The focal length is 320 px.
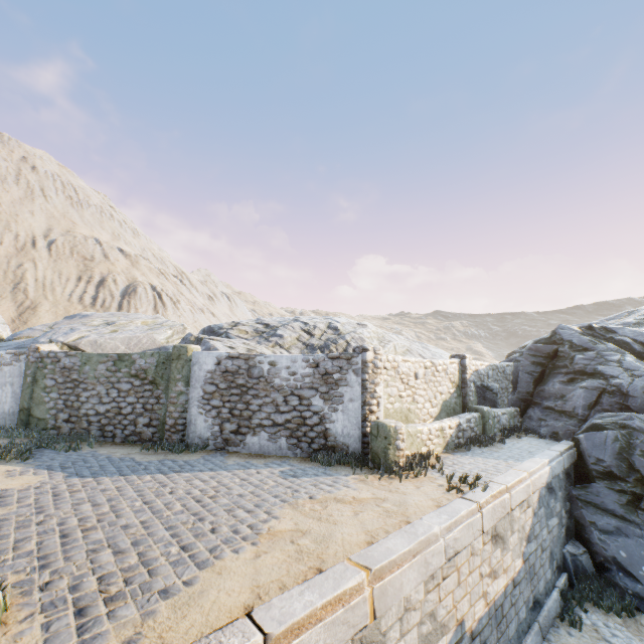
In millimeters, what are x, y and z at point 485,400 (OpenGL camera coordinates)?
(7181, -3469, -14141)

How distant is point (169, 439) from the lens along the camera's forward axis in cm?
1009

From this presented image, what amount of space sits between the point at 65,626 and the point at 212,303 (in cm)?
7175

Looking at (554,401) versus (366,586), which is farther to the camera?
(554,401)

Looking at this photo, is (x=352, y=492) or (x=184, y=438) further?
(x=184, y=438)

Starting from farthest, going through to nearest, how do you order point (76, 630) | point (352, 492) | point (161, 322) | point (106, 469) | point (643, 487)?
point (161, 322)
point (643, 487)
point (106, 469)
point (352, 492)
point (76, 630)

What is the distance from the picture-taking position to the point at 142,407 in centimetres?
1064

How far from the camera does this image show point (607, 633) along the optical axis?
7305 millimetres

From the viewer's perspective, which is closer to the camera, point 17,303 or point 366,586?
point 366,586

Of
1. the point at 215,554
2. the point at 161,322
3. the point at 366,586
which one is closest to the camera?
the point at 366,586

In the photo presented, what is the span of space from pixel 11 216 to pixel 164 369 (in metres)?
55.4

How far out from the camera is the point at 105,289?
4038cm

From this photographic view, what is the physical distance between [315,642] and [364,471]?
16.5 ft

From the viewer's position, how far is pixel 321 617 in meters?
3.33

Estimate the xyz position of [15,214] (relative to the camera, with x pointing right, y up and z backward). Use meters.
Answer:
(-44.84, 15.68, -47.12)

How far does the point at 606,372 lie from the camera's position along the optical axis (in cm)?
1156

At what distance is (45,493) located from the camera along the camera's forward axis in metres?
6.34

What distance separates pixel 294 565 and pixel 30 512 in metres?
4.82

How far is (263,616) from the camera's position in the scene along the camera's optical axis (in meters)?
3.15

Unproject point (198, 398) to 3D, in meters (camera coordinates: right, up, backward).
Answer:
(-3.91, -2.44, -10.22)

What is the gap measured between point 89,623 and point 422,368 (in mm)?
10033

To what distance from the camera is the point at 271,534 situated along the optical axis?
493 cm

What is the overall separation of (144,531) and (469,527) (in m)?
5.28
